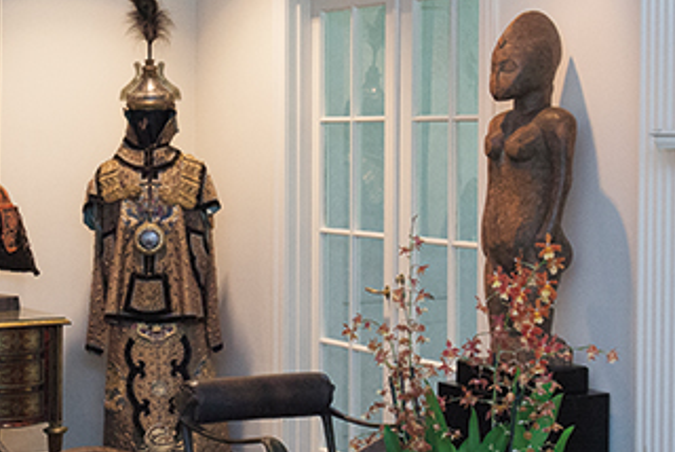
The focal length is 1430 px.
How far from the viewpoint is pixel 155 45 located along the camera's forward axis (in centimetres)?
625

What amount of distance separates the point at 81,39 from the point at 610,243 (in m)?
2.73

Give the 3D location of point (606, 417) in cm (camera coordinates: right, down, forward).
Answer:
(79, 57, 433)

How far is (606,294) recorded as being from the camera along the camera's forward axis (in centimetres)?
440

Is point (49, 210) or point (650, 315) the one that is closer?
point (650, 315)

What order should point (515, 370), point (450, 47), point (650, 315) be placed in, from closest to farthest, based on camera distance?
point (515, 370) → point (650, 315) → point (450, 47)

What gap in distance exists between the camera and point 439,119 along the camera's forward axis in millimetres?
5163

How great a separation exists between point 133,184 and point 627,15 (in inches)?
83.6

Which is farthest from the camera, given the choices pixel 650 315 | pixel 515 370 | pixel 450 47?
pixel 450 47

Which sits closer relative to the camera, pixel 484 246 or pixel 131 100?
pixel 484 246

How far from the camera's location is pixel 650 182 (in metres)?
4.17

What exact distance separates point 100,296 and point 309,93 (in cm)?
118

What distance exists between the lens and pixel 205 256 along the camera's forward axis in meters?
5.73

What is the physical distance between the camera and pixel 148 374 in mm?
5616

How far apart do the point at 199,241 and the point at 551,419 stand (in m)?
3.30

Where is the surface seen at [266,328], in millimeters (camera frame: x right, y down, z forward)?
(-294, 427, 5977)

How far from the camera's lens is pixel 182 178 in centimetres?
565

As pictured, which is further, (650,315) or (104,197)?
(104,197)

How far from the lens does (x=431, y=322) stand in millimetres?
5231

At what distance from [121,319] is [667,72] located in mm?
2466

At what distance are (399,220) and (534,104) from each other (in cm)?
110

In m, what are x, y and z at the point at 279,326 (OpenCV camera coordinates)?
(-0.24, 0.41, 5.88)

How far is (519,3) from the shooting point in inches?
186
